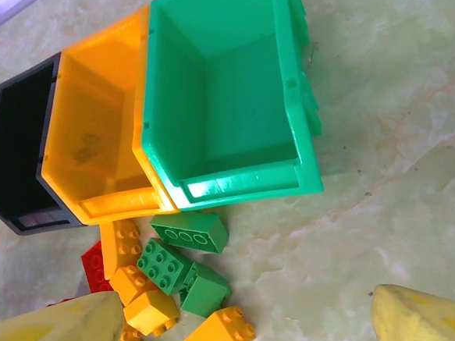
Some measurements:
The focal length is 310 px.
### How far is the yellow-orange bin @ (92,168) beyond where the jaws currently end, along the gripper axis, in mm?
around 222 mm

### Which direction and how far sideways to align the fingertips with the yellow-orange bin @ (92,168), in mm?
left 156 mm

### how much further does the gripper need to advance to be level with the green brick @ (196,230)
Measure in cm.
around 14.1 cm

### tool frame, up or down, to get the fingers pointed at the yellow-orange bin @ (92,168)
down

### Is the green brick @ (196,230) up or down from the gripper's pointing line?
down

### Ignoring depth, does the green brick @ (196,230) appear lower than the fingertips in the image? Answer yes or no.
no

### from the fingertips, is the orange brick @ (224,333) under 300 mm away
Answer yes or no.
yes

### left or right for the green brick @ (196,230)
left

